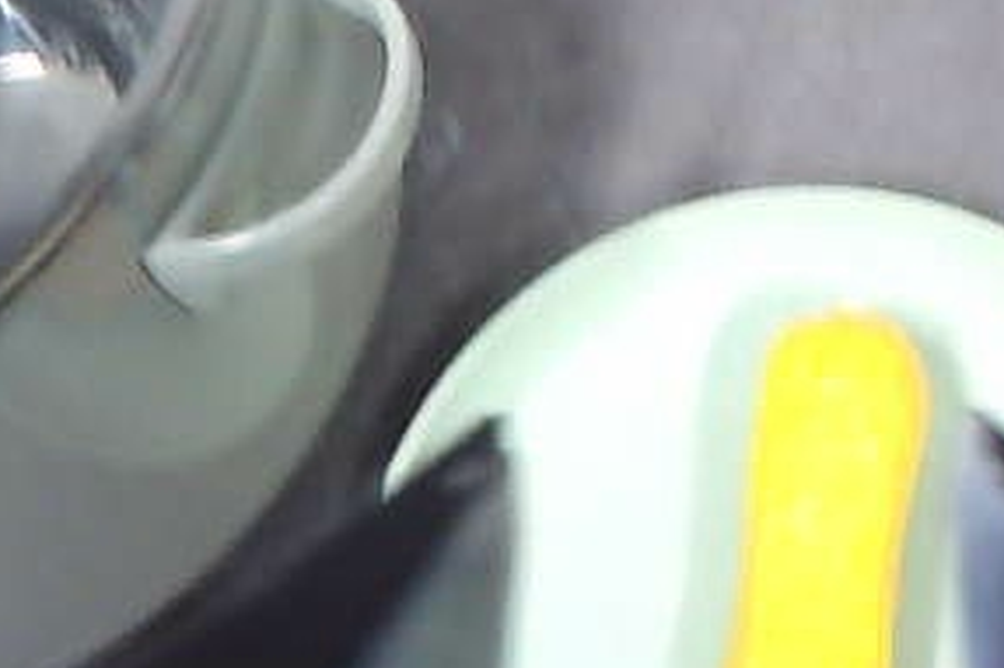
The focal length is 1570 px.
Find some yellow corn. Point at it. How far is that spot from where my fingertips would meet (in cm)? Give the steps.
Where the fingertips would meet: pixel (736, 453), depth: about 13.4 cm
Yellow corn: pixel (837, 442), depth: about 34.2 cm
Forward = object depth - fingertip depth = 34.2 - 13.4 = 20.8 cm
Right of the fingertips: about 2.2 cm
Down from the fingertips: about 3.8 cm
Distance = sqrt(forward^2 + right^2 + down^2) = sqrt(20.8^2 + 2.2^2 + 3.8^2) = 21.3 cm
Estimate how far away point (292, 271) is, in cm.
32.4
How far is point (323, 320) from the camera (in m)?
0.34
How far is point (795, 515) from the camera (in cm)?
33.6
